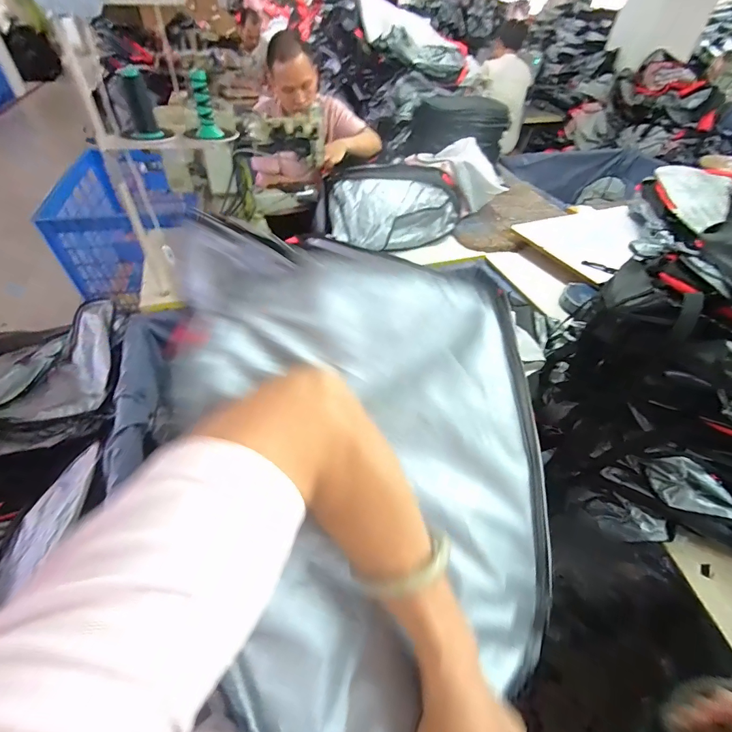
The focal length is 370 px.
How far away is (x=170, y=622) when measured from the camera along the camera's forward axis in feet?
0.43

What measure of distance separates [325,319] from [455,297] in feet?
0.37

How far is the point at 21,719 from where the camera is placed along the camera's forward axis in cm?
9.8

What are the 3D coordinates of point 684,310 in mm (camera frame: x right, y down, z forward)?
(490, -85, 566)

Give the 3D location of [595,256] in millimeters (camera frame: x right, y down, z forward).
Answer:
(789, -378, 1264)

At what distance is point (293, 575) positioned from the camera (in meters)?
0.25

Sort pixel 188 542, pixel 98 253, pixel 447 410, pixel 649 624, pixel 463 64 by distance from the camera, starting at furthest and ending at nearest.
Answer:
pixel 463 64
pixel 98 253
pixel 649 624
pixel 447 410
pixel 188 542

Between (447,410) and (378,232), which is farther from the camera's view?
(378,232)

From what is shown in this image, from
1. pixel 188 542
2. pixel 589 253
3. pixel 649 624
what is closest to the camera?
pixel 188 542

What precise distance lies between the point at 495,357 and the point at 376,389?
0.11m

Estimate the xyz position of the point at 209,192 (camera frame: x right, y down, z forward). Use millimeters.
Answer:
(-494, -550, 1163)

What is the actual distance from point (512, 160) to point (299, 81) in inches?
64.57

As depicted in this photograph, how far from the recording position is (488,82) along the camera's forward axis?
7.343ft

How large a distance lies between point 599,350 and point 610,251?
793mm

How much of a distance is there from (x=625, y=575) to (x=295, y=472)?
4.114 feet

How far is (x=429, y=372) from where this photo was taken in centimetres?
31.0

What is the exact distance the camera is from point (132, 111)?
79.6 centimetres

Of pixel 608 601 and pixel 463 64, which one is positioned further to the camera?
pixel 463 64

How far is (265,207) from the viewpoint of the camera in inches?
50.93

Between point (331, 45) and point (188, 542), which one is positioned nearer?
point (188, 542)

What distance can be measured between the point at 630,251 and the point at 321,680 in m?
1.53

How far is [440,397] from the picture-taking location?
1.020 ft

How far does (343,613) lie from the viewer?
0.858 ft
